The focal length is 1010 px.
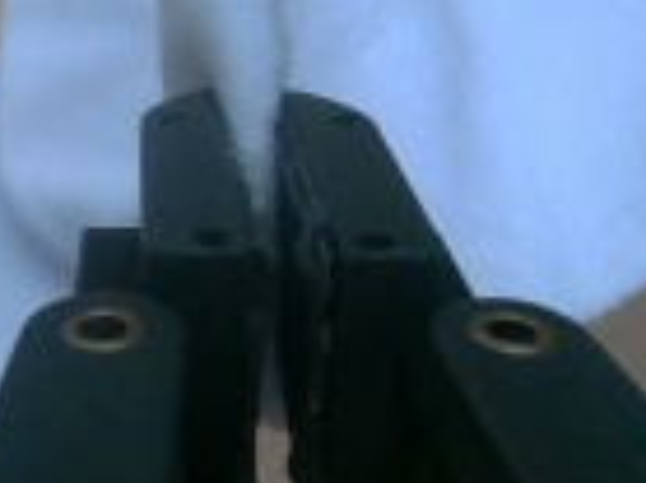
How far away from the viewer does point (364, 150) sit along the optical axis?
0.099 metres

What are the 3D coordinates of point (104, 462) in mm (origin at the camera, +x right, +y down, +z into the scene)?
(-14, 14, 63)

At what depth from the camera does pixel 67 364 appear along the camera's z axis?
0.071 meters

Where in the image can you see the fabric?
(597, 39)

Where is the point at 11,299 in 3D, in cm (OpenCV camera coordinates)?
(-6.3, 1.2, 19.7)

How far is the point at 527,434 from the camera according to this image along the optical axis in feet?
0.222

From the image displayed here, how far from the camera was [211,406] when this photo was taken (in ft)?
0.274

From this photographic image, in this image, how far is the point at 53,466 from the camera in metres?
0.062

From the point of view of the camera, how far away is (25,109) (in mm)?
216

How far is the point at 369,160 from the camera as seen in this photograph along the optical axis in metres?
0.097

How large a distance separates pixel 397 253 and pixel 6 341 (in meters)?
0.129

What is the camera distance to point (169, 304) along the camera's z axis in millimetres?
82
